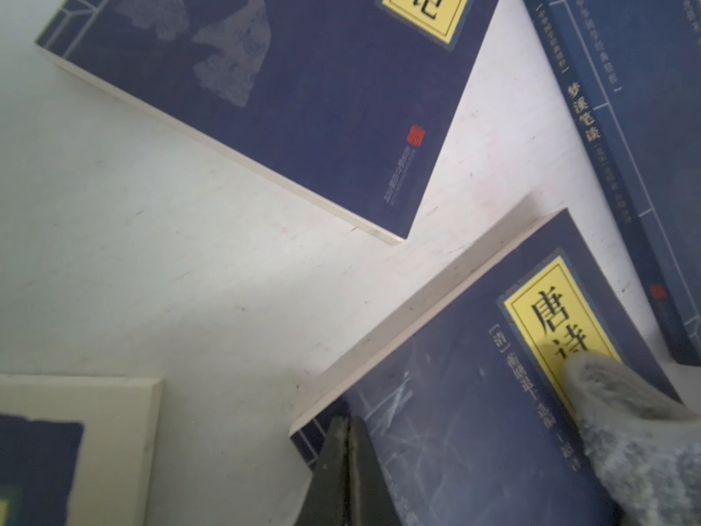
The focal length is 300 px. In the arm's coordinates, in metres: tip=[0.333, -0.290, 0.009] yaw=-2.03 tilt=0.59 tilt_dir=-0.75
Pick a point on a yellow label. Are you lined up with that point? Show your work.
Yellow label: at (556, 323)
Spot straight below the gripper: (347, 422)
Gap right in the picture ≈ 0.075 m
Gap up in the picture ≈ 0.031 m
Picture right, in the arm's axes = (cos(yaw), sin(yaw)) = (cos(-2.03), sin(-2.03)) = (-0.443, -0.896)
Picture up, in the arm's axes = (-sin(yaw), cos(yaw)) = (0.896, -0.443)
Move = gap right × picture right + gap up × picture up = 0.075 × (-0.443, -0.896) + 0.031 × (0.896, -0.443) = (-0.005, -0.081) m
Target = tip + move = (0.333, -0.290) + (-0.005, -0.081) = (0.328, -0.371) m
Length of the move = √((-0.005)² + (-0.081)²) = 0.081 m
Lined up (within 0.02 m)? 0.081 ≥ 0.02, so no
